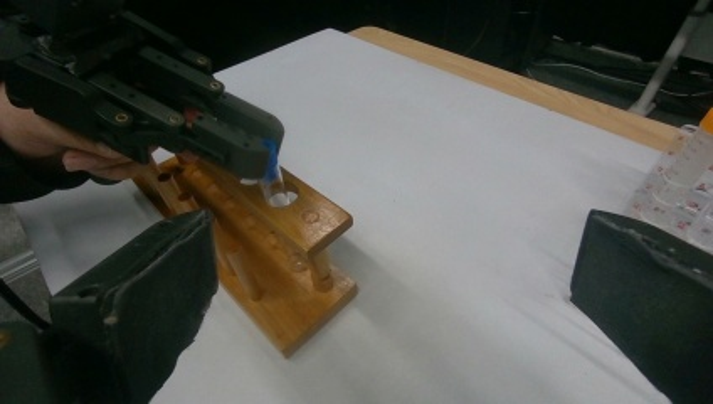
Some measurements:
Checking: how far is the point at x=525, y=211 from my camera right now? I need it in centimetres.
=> 32.3
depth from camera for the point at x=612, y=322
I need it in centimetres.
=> 7.5
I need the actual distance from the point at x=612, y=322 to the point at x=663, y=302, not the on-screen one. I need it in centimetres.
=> 1.3
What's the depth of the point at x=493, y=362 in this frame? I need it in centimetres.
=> 23.3
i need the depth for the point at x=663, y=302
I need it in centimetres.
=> 6.5
